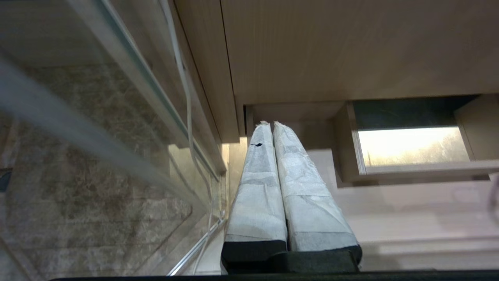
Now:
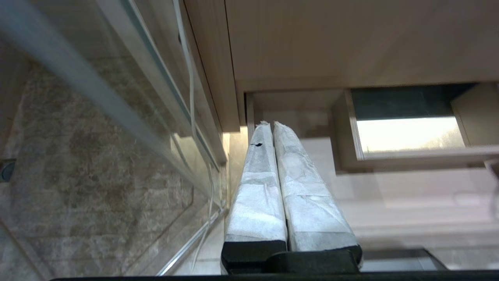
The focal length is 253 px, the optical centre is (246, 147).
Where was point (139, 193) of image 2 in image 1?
[138, 204]
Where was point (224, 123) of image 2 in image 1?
[223, 133]
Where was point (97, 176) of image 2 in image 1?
[94, 186]
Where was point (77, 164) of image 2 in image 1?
[75, 174]
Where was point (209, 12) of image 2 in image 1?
[207, 31]
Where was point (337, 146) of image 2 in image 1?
[339, 158]
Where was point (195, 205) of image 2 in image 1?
[194, 216]
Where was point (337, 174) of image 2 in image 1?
[338, 186]
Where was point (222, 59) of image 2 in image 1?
[220, 75]
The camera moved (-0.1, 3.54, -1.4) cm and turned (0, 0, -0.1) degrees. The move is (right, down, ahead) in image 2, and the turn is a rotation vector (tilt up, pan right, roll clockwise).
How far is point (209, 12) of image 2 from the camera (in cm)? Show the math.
In image 1: (207, 31)
Lens distortion: small
With the camera's turn undone = (207, 31) rotated by (0, 0, 0.1) degrees = (207, 31)
Shift in y = 31 - 12 = 19 px
Pixels from centre = 31 - 147 = -116 px
Depth = (focal length * move down - pixels from centre * move ahead) / shift = (253 * 3.54 - (-116) * (-1.4)) / 19 = (895.62 - 162.4) / 19 = 733.22 / 19 = 38.6 cm
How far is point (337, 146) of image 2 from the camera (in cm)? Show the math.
In image 1: (339, 158)
Lens distortion: small
With the camera's turn undone = (339, 158) rotated by (0, 0, 0.1) degrees = (339, 158)
Shift in y = 158 - 146 = 12 px
Pixels from centre = 158 - 147 = 11 px
Depth = (focal length * move down - pixels from centre * move ahead) / shift = (253 * 3.54 - 11 * (-1.4)) / 12 = (895.62 - (-15.4)) / 12 = 911.02 / 12 = 75.9 cm
